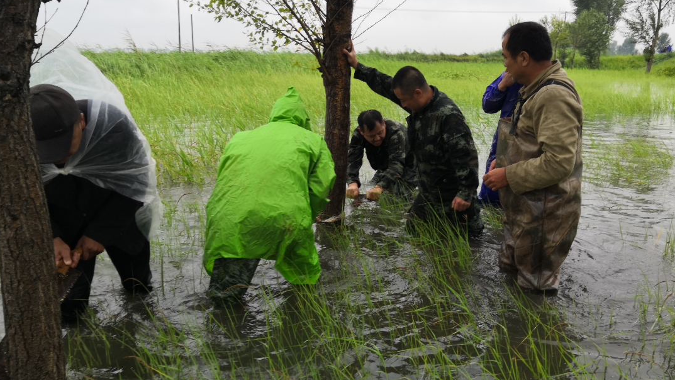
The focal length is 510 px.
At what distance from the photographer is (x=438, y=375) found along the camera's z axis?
2.51 meters

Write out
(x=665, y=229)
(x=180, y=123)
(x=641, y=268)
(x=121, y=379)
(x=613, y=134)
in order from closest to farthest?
(x=121, y=379) → (x=641, y=268) → (x=665, y=229) → (x=180, y=123) → (x=613, y=134)

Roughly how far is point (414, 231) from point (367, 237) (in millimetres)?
434

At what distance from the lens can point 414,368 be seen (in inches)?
103

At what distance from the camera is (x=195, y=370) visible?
2.64 m

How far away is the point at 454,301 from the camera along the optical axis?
11.0ft

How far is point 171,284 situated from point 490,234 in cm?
283

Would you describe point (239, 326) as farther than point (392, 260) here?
No

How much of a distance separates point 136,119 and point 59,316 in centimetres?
666

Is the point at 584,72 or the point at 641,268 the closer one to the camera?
the point at 641,268

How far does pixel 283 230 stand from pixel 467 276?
153 centimetres

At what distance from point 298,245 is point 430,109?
1.77 metres

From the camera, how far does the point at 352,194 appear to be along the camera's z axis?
4842 mm

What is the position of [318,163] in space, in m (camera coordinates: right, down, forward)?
(-0.12, -0.17, 3.29)

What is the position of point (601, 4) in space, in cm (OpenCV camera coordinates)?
(2565, -1809, 4888)

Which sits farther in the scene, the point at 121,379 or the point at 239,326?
the point at 239,326

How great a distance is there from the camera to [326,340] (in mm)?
2829

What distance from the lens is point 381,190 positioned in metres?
4.80

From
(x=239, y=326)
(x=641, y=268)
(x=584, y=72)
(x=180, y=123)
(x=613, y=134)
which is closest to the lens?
(x=239, y=326)

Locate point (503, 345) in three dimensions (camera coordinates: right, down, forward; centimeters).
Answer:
(91, 85, 278)

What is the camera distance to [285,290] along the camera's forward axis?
3646 mm

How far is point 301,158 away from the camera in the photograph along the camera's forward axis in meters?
3.13

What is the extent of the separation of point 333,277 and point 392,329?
0.94 meters
